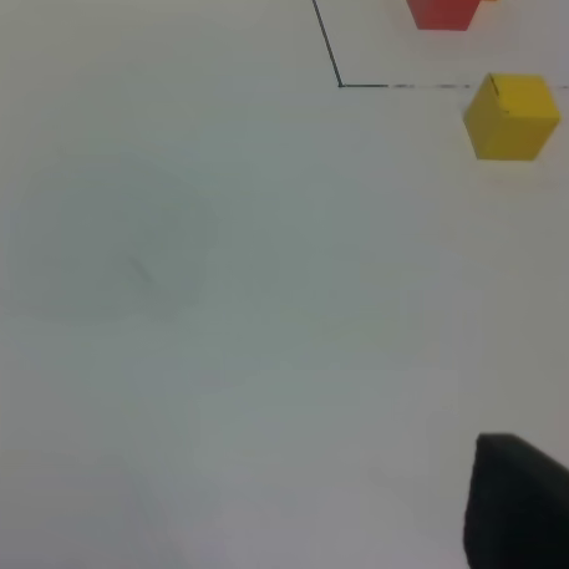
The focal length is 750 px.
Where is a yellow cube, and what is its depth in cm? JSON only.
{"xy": [512, 117], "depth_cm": 46.9}
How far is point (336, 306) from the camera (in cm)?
41.9
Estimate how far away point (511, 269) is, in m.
0.45
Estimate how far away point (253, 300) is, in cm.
41.6
